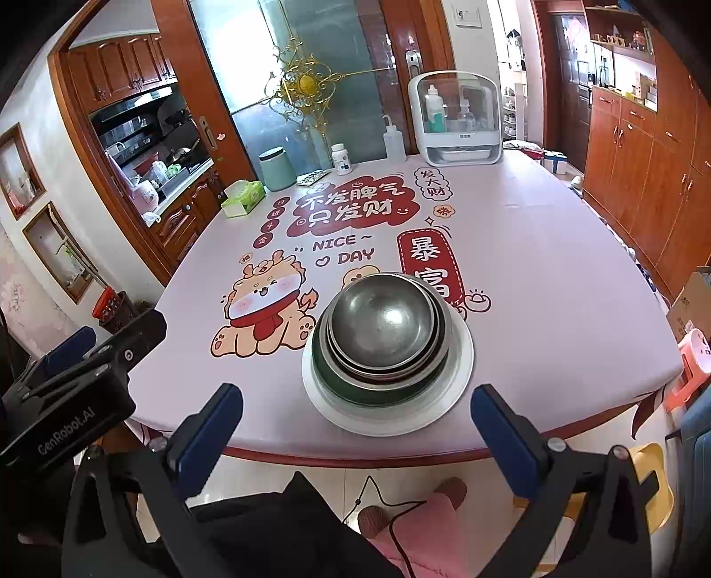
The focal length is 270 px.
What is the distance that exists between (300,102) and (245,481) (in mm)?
1507

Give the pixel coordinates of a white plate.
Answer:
(331, 407)

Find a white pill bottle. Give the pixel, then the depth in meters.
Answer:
[341,159], 0.771 meters

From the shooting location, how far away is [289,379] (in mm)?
372

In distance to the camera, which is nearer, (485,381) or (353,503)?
(485,381)

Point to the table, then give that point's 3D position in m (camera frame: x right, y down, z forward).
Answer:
(555,248), at (0.384, -0.111, 0.415)

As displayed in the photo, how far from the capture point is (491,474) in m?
0.76

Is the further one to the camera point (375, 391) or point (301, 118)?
point (301, 118)

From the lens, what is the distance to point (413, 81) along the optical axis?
55.5 centimetres

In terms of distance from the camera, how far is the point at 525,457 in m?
0.07

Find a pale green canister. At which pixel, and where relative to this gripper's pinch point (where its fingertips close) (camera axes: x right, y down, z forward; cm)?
[276, 167], offset (-27.0, -49.7, 66.3)

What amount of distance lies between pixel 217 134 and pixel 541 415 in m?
1.19

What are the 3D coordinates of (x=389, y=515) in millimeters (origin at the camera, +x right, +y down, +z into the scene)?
(118, 748, 756)

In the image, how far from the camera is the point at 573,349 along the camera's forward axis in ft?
0.96

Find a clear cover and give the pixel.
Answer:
(455,118)

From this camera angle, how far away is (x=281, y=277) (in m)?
0.53

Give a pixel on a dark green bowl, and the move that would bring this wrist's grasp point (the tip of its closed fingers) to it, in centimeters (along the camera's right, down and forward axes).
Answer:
(355,391), offset (-0.3, 5.8, 15.9)

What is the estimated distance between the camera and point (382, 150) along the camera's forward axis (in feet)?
2.83

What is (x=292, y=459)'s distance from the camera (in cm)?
32.5

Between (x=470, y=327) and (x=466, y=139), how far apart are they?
1.912ft

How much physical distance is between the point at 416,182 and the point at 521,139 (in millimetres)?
3017

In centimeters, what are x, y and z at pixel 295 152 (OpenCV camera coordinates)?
(-22.7, -56.6, 86.5)

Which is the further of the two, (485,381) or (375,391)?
(485,381)
